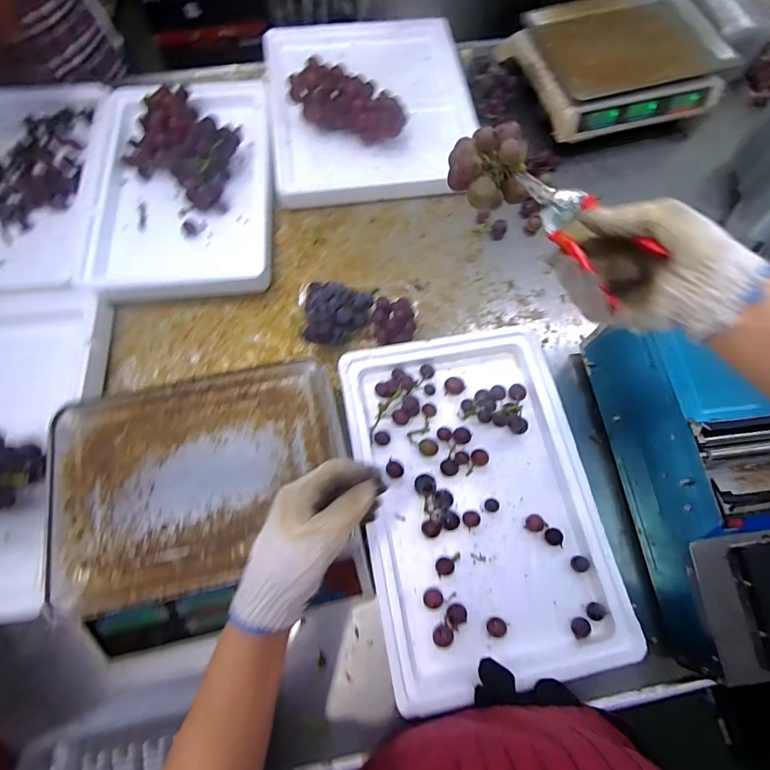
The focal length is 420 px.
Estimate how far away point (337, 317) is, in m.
0.593
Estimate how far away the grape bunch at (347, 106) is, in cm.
75.9
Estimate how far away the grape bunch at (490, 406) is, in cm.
59.0
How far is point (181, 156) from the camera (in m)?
0.704
